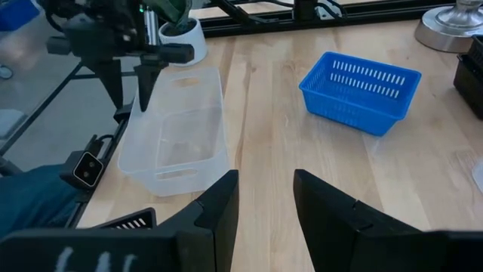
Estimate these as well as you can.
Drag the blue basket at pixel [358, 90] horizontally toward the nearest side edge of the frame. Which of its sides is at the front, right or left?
right

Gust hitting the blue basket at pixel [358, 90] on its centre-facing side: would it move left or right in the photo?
right

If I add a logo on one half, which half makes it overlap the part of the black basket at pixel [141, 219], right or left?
left

